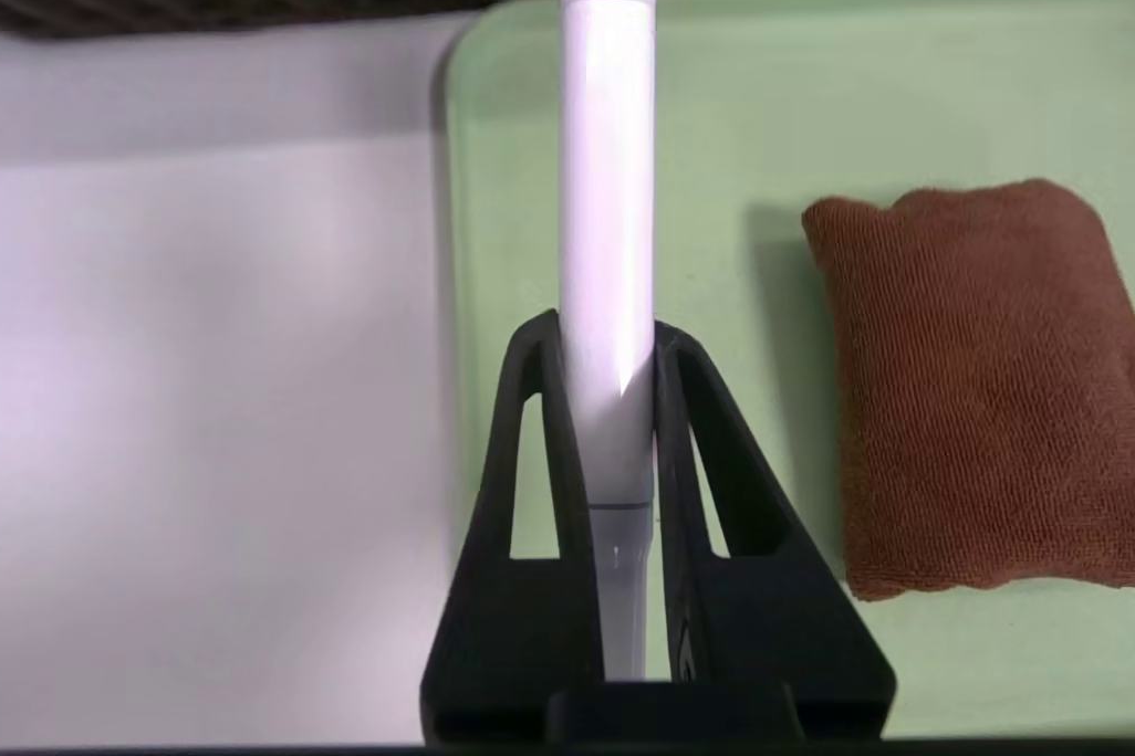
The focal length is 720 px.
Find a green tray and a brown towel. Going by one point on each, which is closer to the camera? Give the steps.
Green tray: pixel (867, 91), depth ~ 26.0 cm
Brown towel: pixel (1016, 466), depth ~ 18.3 cm
Depths: 18.3 < 26.0
Closer: brown towel
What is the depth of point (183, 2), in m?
0.24
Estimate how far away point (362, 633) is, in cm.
22.5
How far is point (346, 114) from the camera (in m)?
0.26
